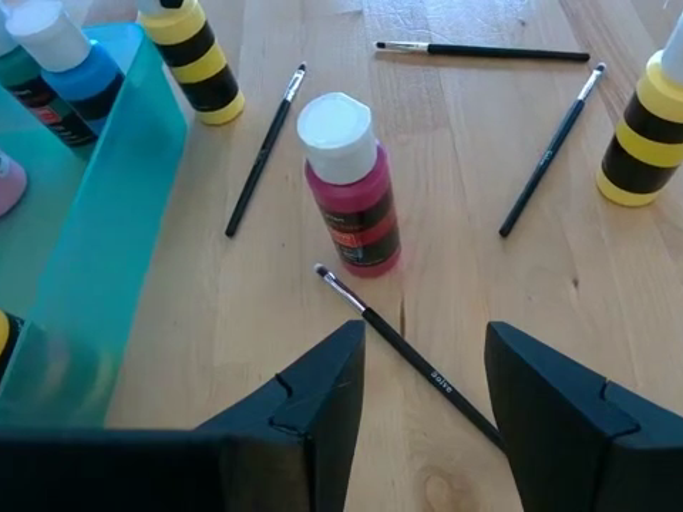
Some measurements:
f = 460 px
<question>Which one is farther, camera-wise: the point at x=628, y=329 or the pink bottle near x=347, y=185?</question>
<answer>the point at x=628, y=329</answer>
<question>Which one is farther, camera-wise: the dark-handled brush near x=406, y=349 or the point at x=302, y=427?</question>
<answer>the dark-handled brush near x=406, y=349</answer>
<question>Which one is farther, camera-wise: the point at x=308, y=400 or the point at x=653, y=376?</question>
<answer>the point at x=653, y=376</answer>
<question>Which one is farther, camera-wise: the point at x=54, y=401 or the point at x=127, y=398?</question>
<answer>the point at x=127, y=398</answer>
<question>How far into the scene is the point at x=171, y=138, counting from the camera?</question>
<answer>29.8cm</answer>
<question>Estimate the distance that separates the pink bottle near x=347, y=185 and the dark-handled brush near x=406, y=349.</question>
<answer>8.6cm</answer>
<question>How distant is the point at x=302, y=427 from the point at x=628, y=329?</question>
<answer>20.1cm</answer>
